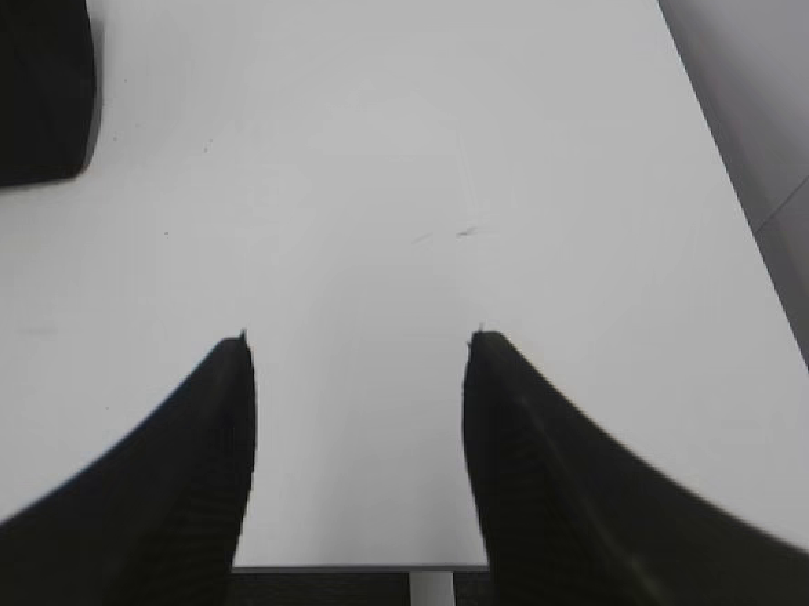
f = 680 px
Q: How far across, left or right, is the bag at (2, 66) from the jaws? Tell me briefly.
A: I'd say 174 millimeters to the left.
Q: Camera-to-bag at (2, 66) range? Tell me briefly.
A: 338 millimeters or so.
Q: Determine, in the wrist camera frame, whether the TCP must shift up or down to point straight at the bag at (2, 66). Tell me briefly.
A: The gripper should go up.
